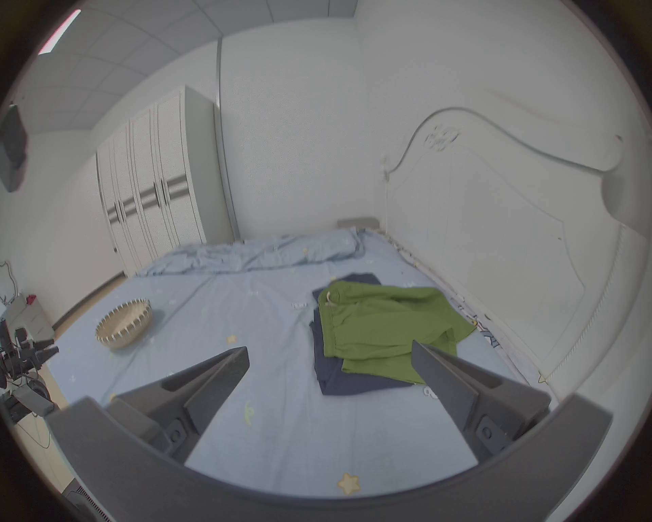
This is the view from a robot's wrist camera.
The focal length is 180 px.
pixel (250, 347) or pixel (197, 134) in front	Pixel (250, 347)
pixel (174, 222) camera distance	130 cm
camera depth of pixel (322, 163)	162 cm
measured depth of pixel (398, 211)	100 cm
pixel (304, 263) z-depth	89 cm
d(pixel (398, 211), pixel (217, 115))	203 cm
